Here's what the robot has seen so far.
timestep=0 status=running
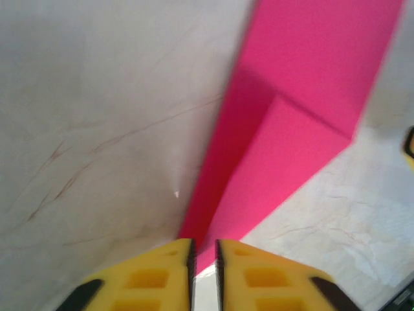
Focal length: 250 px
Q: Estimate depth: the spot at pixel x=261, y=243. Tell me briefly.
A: Looks like 5.3 inches.
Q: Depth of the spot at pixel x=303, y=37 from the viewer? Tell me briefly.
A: The depth is 4.4 inches.
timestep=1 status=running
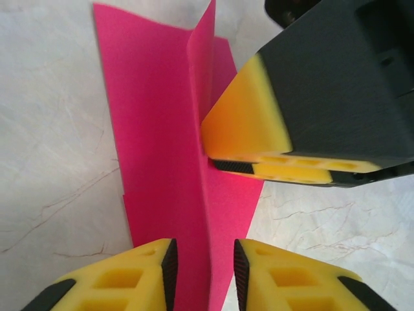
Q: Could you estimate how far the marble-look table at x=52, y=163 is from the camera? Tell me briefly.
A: Estimated at 3.9 inches.
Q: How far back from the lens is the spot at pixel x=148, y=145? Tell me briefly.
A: Roughly 4.8 inches from the viewpoint.
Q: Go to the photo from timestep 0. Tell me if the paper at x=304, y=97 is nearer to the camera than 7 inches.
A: Yes
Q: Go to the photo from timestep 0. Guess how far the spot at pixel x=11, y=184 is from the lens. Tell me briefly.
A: It's 2.6 inches away.
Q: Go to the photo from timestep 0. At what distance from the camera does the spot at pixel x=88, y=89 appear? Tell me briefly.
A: 2.8 inches from the camera.
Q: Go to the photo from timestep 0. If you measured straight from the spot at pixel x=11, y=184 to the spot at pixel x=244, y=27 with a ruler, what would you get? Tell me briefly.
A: That's roughly 3.5 inches.
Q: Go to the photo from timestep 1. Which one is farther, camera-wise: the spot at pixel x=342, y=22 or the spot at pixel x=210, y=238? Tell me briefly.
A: That's the spot at pixel x=210, y=238.
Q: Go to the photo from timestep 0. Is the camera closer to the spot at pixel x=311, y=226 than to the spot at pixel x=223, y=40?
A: No
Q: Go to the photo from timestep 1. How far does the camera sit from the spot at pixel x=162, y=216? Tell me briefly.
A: Close to 4.6 inches.
